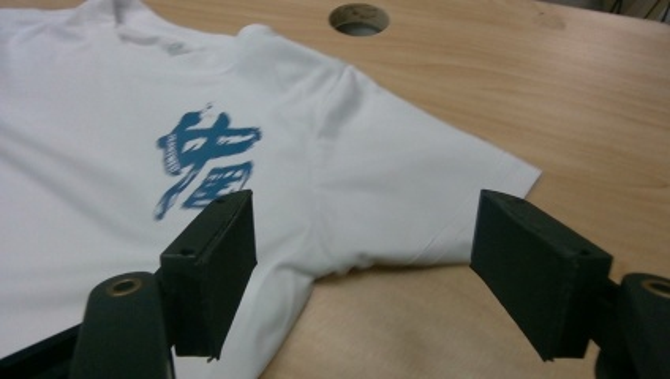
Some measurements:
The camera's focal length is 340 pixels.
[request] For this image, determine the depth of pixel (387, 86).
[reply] 232 millimetres
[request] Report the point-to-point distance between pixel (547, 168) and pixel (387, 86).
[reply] 109 millimetres
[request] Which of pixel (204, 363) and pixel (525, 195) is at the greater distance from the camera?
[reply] pixel (525, 195)
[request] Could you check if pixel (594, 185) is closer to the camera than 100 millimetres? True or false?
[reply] false
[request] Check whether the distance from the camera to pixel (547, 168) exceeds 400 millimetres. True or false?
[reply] false
